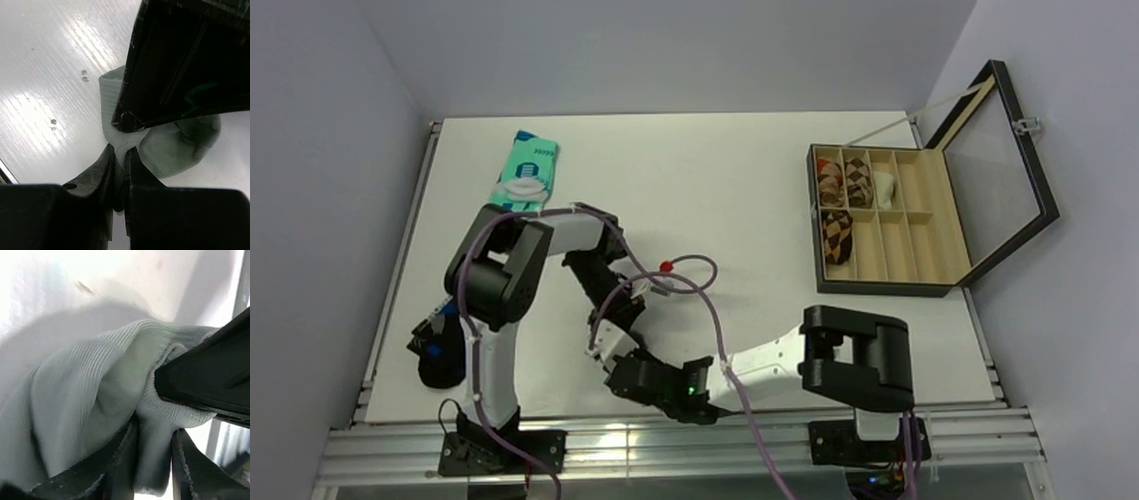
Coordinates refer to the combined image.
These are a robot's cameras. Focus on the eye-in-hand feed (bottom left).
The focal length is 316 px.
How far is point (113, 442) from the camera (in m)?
0.11
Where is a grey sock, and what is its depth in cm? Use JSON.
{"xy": [73, 400], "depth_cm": 10.6}
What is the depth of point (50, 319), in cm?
10.4
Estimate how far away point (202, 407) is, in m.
0.13
